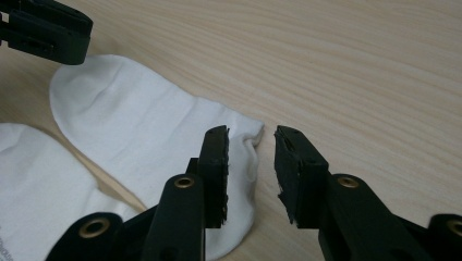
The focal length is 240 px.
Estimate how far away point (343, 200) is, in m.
0.062
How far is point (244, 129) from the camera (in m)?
0.160
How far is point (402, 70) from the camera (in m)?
0.178
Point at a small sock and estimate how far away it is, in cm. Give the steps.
Location: (135, 123)
Endpoints: (124, 185), (198, 98)
Size in pixels = √((198 − 124)² + (185 − 98)²) = 114 px
Actual size ≈ 8.0 cm
Distance from the camera = focal length × actual size ÷ size in pixels = 240 × 8.0 ÷ 114 = 16.8 cm
